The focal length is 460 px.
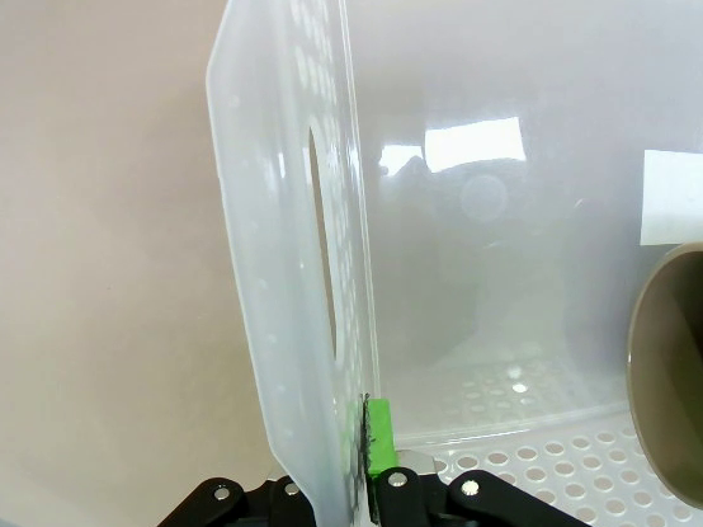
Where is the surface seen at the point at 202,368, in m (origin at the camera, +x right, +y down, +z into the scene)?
(-0.068, 0.048, 0.199)

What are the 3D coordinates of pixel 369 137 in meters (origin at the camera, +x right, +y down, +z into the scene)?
(0.006, -0.044, 0.156)

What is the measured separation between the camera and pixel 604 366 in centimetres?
18.3

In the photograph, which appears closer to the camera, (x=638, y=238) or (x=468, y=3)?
(x=468, y=3)

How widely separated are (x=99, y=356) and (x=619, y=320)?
24.7 cm

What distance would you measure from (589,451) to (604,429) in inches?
0.72

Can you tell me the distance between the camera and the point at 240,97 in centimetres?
6.3

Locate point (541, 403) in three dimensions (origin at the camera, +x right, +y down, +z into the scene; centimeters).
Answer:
(8.5, 6.2, 18.8)

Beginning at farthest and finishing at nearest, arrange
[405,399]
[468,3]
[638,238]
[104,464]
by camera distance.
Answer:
[104,464] → [405,399] → [638,238] → [468,3]

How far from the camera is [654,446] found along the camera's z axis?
0.461 ft

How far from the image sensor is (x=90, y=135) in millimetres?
170

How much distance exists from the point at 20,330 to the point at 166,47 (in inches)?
6.82

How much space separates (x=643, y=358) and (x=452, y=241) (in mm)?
97

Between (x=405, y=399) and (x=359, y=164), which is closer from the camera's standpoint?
(x=359, y=164)

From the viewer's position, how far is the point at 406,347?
183mm

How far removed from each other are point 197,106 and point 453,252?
11.1cm

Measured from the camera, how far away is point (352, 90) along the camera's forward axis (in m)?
0.151

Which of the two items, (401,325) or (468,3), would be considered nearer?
(468,3)

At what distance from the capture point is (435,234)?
0.164m

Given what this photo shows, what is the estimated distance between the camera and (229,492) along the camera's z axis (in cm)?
8.7

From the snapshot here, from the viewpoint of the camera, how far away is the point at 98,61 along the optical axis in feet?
0.523

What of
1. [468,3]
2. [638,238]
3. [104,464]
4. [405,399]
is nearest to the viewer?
[468,3]

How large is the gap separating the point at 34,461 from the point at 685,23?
0.442 meters
